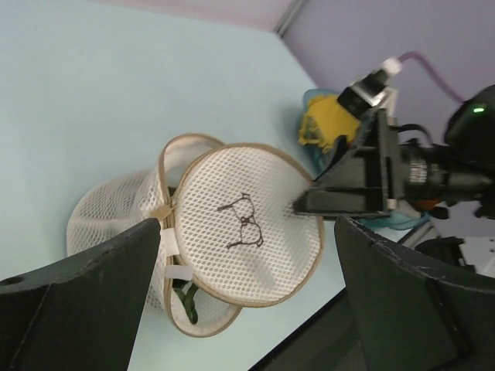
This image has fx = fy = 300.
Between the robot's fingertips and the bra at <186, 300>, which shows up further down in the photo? the bra at <186, 300>
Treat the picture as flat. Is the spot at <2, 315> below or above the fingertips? below
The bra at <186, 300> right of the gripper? no
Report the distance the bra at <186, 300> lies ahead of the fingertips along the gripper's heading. 11 mm
